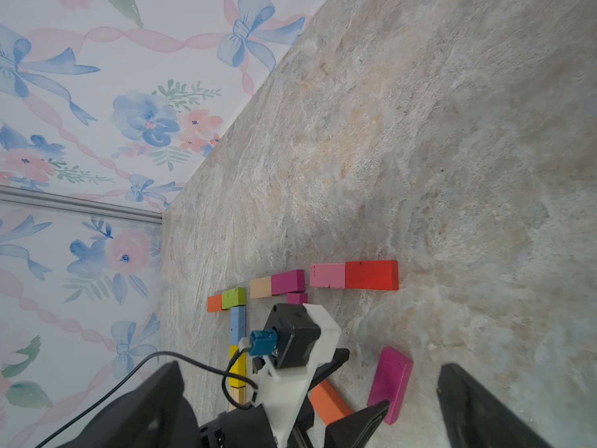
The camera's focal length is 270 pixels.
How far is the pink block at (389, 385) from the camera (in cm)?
26.2
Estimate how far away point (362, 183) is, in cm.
35.3
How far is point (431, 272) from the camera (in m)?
0.275
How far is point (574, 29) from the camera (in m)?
0.225
